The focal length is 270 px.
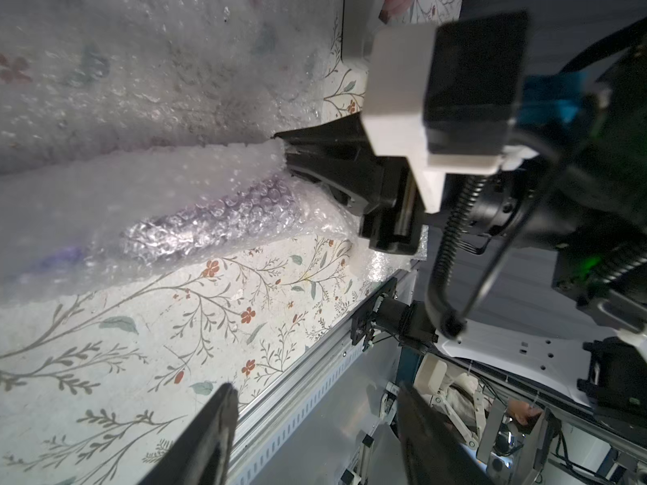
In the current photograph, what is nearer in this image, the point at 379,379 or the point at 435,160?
the point at 435,160

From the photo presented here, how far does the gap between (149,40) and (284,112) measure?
117mm

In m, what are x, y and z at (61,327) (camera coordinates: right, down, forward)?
(-0.152, 0.046, 0.152)

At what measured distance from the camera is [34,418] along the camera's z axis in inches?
5.98

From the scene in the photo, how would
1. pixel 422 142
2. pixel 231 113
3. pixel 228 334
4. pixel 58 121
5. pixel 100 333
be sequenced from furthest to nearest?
pixel 228 334
pixel 231 113
pixel 100 333
pixel 58 121
pixel 422 142

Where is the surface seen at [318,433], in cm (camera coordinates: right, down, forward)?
(-1.1, 33.7, 51.1)

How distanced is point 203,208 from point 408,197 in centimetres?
11.4

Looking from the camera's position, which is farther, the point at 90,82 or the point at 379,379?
the point at 379,379

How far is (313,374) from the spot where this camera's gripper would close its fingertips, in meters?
0.372

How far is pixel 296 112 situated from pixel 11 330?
0.811 ft

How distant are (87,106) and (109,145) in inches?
0.75

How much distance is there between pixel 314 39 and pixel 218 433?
298 mm

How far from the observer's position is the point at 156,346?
203 mm

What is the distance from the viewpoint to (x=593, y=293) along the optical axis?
0.162 m

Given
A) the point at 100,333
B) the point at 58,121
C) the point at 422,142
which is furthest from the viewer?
the point at 100,333

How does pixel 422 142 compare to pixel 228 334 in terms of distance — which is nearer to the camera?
pixel 422 142

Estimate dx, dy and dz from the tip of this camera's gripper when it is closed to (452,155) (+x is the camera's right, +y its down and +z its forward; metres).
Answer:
(0.048, -0.079, 0.002)

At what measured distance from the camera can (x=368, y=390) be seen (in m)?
0.718

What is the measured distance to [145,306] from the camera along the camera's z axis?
7.46 inches

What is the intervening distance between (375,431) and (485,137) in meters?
1.054

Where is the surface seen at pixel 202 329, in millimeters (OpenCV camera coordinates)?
(-106, 72, 235)

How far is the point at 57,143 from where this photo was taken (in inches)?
5.23

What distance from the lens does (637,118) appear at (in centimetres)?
10.3

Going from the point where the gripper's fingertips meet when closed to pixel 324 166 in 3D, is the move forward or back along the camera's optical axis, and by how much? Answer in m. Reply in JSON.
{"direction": "forward", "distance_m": 0.066}

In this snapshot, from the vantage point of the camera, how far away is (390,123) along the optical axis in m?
0.086

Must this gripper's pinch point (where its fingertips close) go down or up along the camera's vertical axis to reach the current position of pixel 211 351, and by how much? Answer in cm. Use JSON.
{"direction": "down", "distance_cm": 4.5}

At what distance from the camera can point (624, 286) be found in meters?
0.152
